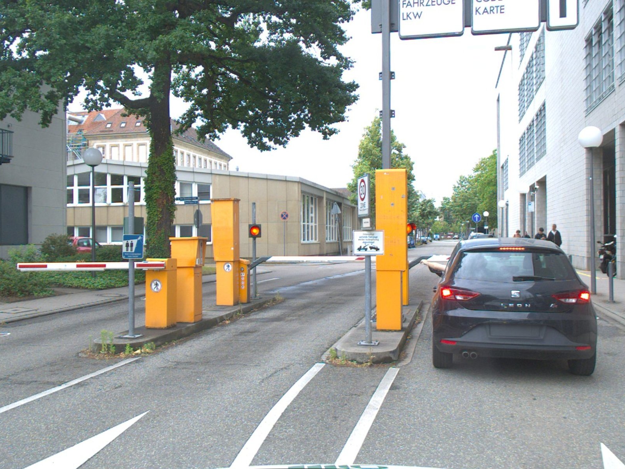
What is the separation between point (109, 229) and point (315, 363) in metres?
37.1

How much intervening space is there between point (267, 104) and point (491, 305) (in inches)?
808

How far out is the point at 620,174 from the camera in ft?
66.8

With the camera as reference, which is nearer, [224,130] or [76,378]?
[76,378]

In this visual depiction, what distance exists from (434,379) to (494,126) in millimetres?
76787

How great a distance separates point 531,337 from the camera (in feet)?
21.2

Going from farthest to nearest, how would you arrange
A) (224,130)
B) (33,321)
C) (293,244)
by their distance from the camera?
1. (293,244)
2. (224,130)
3. (33,321)

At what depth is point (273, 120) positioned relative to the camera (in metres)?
26.2

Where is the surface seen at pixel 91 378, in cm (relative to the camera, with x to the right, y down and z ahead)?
(-243, 151, 693)

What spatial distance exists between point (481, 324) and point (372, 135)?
47417 millimetres

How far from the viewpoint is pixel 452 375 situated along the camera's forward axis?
677 cm

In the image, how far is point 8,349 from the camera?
8.89 meters

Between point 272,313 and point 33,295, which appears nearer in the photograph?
point 272,313

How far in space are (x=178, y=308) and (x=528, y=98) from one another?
40.5 m

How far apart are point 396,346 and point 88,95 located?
52.3ft

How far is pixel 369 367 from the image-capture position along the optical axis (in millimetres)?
7274

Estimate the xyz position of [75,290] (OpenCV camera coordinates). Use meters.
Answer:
(-6.64, 1.49, 17.58)

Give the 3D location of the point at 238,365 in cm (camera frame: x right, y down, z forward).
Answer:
(-87, 148, 748)

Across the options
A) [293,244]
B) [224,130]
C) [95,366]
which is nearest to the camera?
[95,366]

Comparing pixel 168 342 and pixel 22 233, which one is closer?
pixel 168 342

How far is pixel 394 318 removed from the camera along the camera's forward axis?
9.13 m

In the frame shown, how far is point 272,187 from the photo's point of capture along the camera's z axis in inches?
1546

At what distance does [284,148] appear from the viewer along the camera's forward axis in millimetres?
27166
